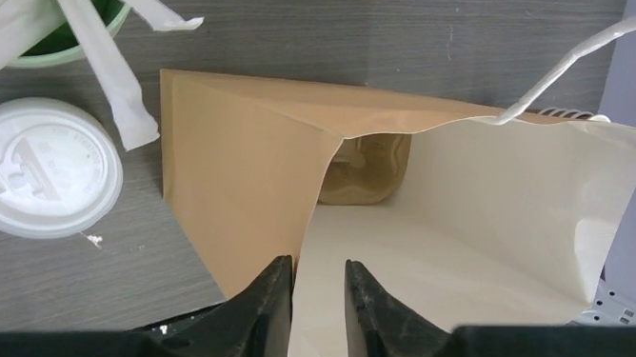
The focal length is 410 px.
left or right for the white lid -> left
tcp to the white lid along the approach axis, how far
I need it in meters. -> 0.120
